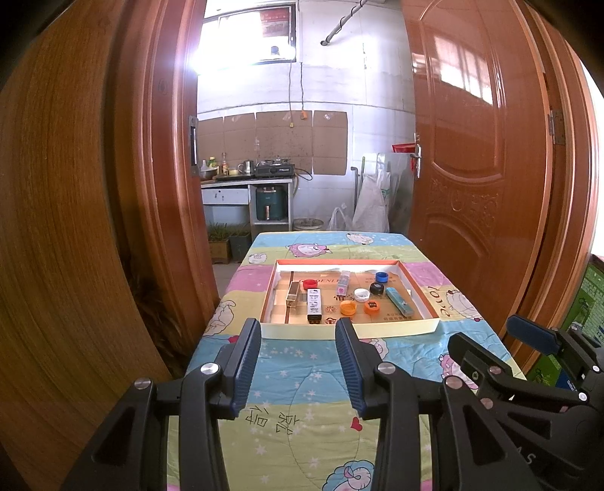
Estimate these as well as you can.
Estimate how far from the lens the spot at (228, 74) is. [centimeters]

171.5 cm

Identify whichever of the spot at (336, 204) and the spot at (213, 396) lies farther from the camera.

the spot at (336, 204)

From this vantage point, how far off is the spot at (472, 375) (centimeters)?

8.9 cm

